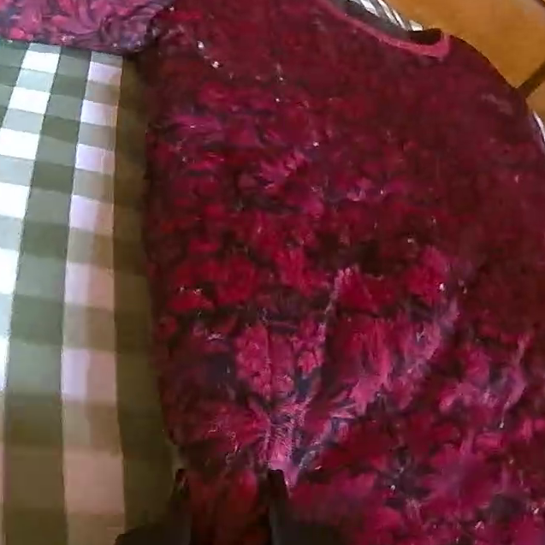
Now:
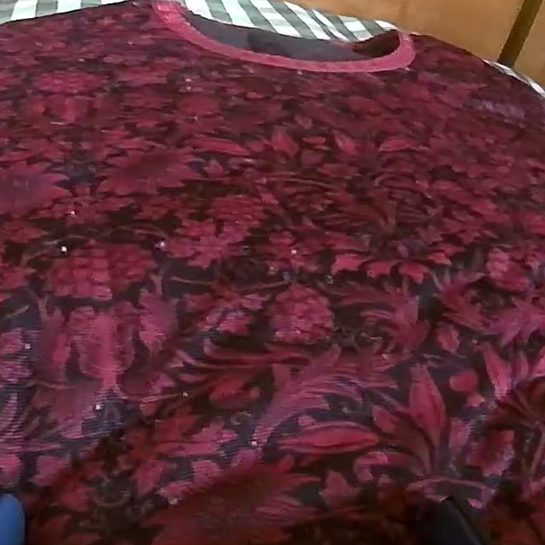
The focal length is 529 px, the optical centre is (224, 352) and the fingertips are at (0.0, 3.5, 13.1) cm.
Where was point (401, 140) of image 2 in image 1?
[437, 105]
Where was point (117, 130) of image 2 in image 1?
[281, 33]
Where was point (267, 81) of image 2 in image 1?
[362, 40]
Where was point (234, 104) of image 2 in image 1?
[346, 49]
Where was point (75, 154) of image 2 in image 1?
[268, 42]
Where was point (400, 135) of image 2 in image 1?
[437, 101]
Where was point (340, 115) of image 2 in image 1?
[402, 75]
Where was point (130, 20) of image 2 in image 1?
out of view
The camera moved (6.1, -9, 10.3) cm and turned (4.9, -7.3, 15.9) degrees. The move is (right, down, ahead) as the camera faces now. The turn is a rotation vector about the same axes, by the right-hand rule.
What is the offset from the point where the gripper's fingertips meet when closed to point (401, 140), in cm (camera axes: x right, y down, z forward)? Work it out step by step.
Match in image 1: (437, 105)
Lens distortion: too large to triangulate
Depth ≈ 20.1 cm
Right of the camera ≈ 7.5 cm
Down from the camera ≈ -8.9 cm
Offset = (right, down, depth) − fingertips = (7.5, -8.9, 20.1) − (0.0, 3.5, 13.1) = (7.5, -12.4, 7.0) cm
Is that point where the fingertips would close? no
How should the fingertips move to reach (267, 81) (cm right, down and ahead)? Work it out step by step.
Match in image 1: (362, 40)
Lens distortion: too large to triangulate
Depth ≈ 21.4 cm
Right of the camera ≈ 1.9 cm
Down from the camera ≈ -12.2 cm
Offset = (right, down, depth) − fingertips = (1.9, -12.2, 21.4) − (0.0, 3.5, 13.1) = (1.9, -15.7, 8.3) cm
Is that point where the fingertips would close? no
